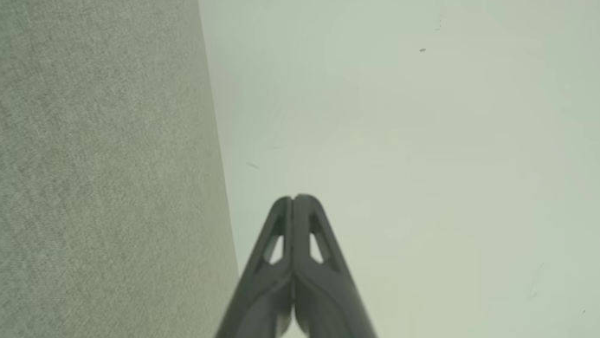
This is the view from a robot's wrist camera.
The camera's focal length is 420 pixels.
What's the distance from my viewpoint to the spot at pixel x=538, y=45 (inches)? 18.3 inches
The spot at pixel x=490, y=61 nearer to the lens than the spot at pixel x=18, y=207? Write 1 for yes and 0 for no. 0
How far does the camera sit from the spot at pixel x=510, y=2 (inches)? 17.9 inches
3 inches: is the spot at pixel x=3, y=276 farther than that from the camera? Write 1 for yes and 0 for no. 1
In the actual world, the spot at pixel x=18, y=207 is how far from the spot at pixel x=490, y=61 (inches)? 18.5 inches
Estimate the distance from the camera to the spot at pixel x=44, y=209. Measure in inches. 7.2 inches
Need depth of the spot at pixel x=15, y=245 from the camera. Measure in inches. 6.6 inches
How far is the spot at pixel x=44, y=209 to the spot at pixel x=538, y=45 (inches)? 19.4 inches
